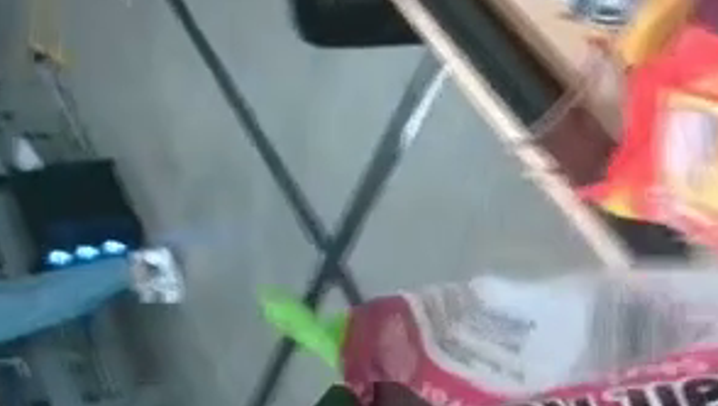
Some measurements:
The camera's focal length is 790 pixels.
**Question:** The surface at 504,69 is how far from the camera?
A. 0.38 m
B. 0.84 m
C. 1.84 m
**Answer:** A.

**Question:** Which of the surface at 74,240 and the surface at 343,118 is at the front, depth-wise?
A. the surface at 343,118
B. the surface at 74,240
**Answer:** A.

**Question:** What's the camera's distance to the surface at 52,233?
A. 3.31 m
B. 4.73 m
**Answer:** A.

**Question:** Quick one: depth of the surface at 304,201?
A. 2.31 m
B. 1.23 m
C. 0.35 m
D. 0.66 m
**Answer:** A.

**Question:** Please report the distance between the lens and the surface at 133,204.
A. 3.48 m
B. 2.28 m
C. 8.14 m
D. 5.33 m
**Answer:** A.

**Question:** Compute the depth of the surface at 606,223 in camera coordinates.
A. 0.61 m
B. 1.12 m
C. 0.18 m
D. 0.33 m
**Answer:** D.

